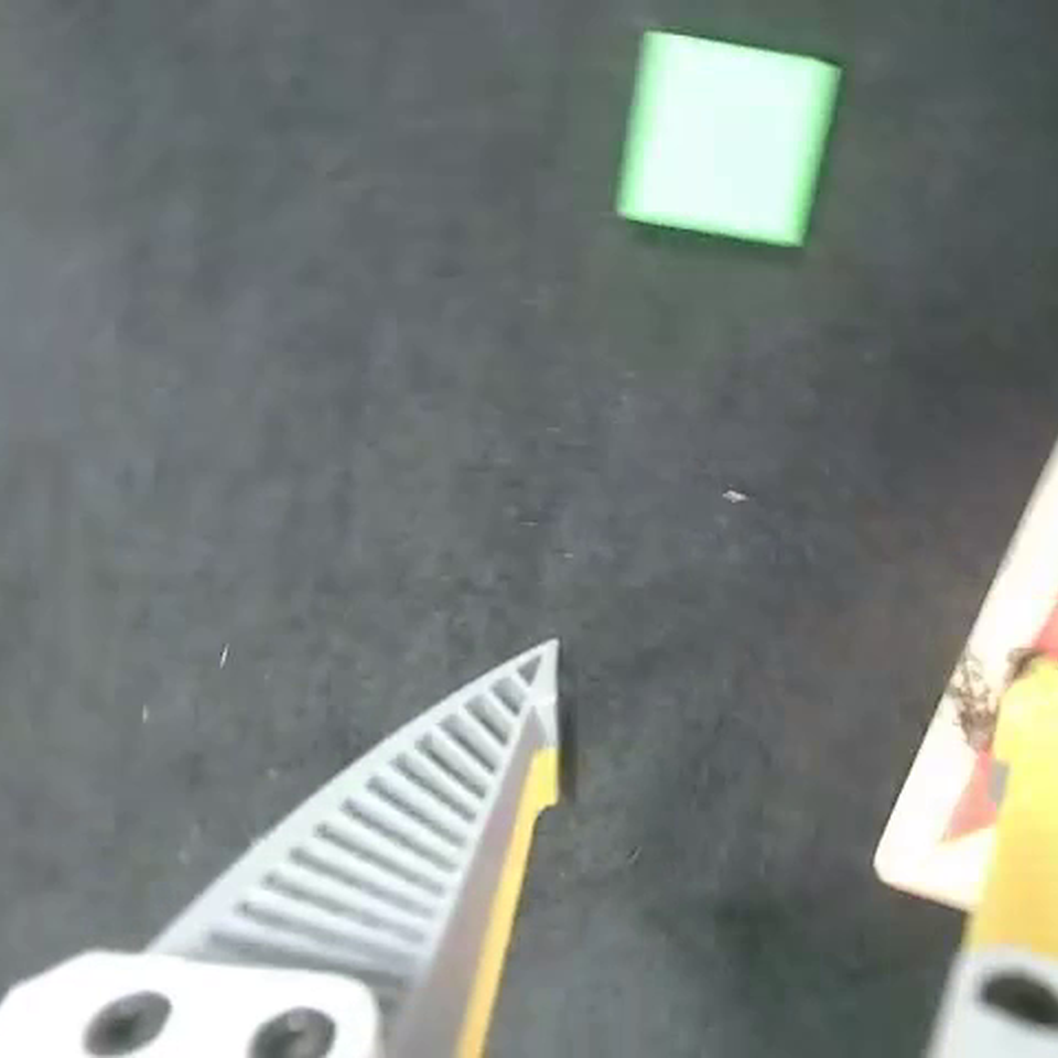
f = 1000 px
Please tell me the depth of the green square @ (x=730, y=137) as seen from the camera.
Maybe 0.194 meters.

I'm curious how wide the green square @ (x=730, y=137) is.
Looks like 0.039 meters.

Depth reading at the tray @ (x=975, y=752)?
The camera is 0.233 meters from the tray @ (x=975, y=752).

